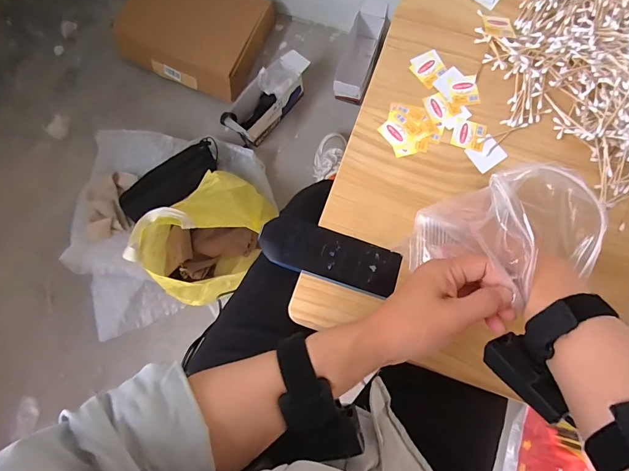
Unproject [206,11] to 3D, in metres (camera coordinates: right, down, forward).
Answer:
(-0.340, -0.713, 1.147)

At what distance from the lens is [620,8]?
449 millimetres

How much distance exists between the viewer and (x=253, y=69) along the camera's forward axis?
3.466ft

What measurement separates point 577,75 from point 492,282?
1.242ft

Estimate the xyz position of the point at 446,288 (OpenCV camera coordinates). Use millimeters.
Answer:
(97, 38, 263)

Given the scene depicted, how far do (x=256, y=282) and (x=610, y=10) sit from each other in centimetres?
59.9

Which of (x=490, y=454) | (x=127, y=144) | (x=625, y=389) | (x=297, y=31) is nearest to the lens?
(x=625, y=389)

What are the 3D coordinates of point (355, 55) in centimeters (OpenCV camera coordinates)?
(12.0, -52.1, 102.3)

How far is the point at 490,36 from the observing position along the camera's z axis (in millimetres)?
476

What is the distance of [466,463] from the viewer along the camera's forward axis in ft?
1.463

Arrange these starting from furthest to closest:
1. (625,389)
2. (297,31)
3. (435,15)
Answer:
(297,31) → (435,15) → (625,389)

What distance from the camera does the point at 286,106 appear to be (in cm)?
101.9

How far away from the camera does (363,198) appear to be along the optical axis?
45.7 centimetres

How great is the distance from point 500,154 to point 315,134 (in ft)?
2.062

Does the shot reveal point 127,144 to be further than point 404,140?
Yes

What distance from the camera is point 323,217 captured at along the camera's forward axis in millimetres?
458

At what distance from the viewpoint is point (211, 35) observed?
1.164 metres

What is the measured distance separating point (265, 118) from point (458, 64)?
57.8 cm

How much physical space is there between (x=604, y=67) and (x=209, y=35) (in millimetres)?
1099

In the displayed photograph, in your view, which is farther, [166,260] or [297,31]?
[297,31]

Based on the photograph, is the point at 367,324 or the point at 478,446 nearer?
the point at 367,324

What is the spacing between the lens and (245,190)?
0.841 metres

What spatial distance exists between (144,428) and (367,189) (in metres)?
0.333
